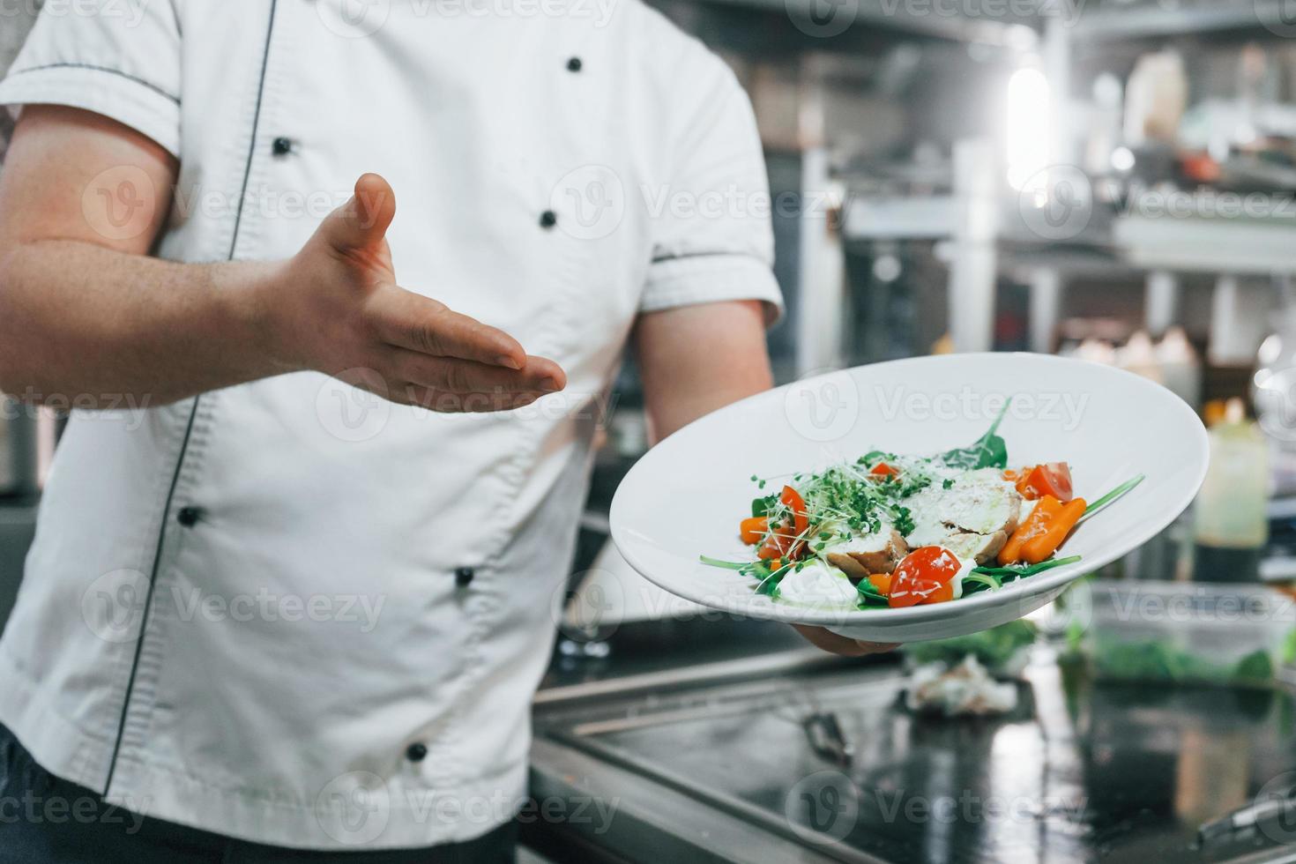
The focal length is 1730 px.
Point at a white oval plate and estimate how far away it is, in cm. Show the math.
Position in the image: (912, 421)
Opposite edges: (612, 515), (1202, 432)
Apparent span = √((1202 − 612)² + (515 − 432)²) = 596 px
Real span ≈ 31.0 cm
Depth = focal length × real span / apparent span = 1730 × 31.0 / 596 = 90.0 cm
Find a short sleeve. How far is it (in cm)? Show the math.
Position in the image: (714, 206)
Opposite edges: (709, 302), (719, 61)
Apparent span = √((719 − 709)² + (302 − 61)²) = 241 px
Real span ≈ 15.0 cm
Depth = focal length × real span / apparent span = 1730 × 15.0 / 241 = 107.7 cm
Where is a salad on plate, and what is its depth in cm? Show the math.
Position in the image: (912, 529)
Opposite edges: (702, 560), (1141, 478)
Apparent span = √((1141 − 702)² + (560 − 478)²) = 447 px
Real span ≈ 22.1 cm
Depth = focal length × real span / apparent span = 1730 × 22.1 / 447 = 85.5 cm
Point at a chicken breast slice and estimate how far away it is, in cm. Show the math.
Position in the image: (868, 552)
Opposite edges: (829, 561), (907, 544)
Apparent span = √((907 − 829)² + (561 − 544)²) = 80 px
Real span ≈ 3.9 cm
Depth = focal length × real span / apparent span = 1730 × 3.9 / 80 = 84.3 cm
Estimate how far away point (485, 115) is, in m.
0.997
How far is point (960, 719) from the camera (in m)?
1.180
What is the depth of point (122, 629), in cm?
94.9
